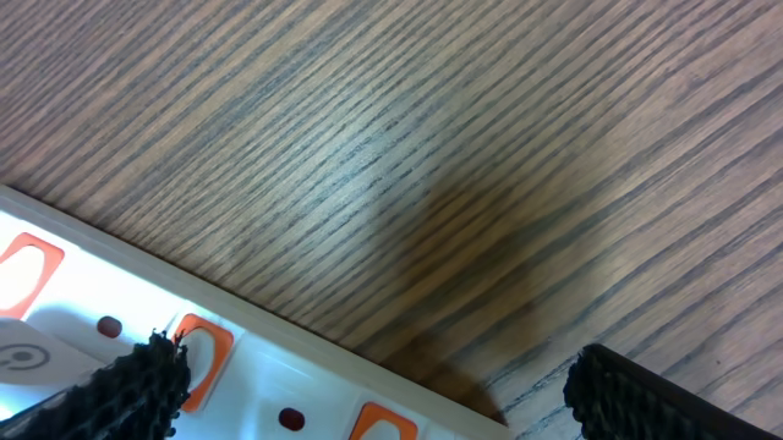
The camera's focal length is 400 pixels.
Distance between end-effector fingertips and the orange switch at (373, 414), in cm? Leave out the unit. 1.6
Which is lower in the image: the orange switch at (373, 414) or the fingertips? the orange switch at (373, 414)
